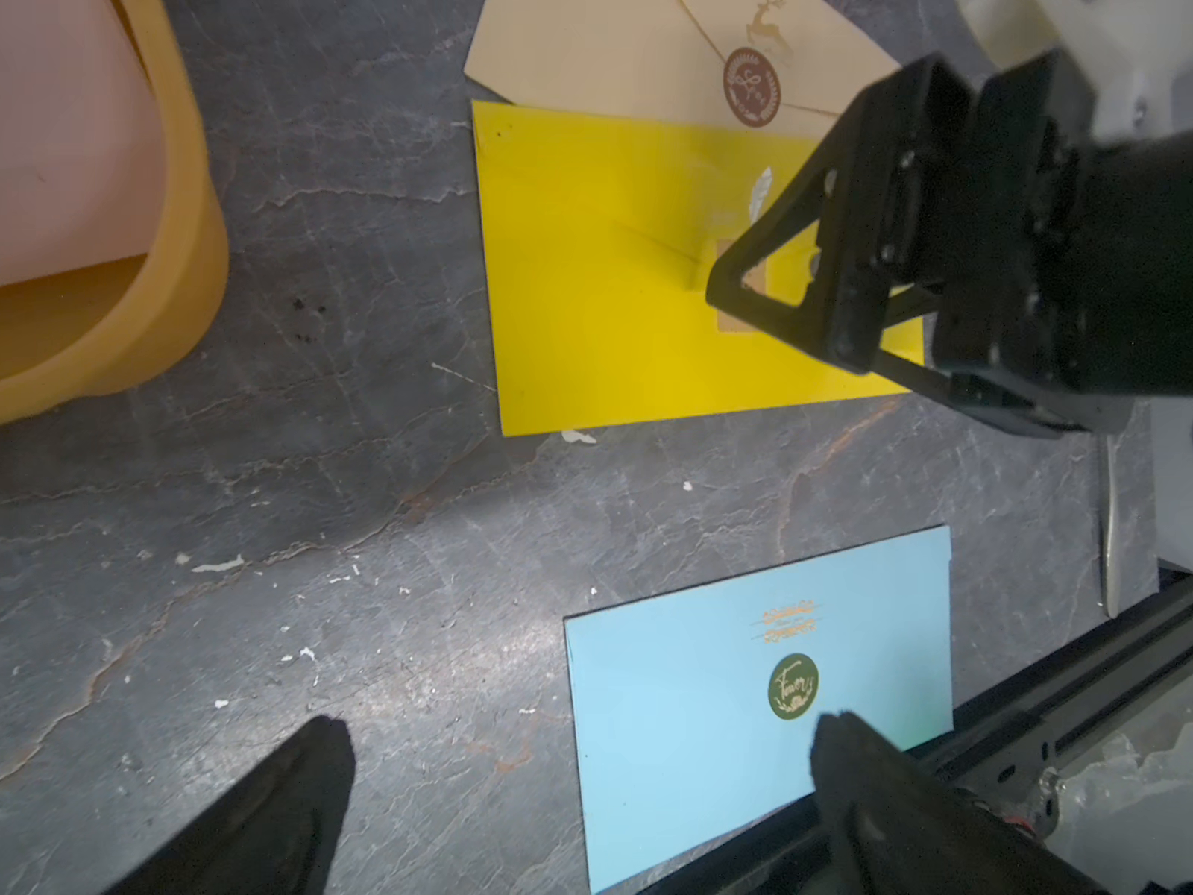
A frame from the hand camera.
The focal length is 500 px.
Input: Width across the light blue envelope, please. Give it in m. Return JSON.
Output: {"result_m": 0.111}
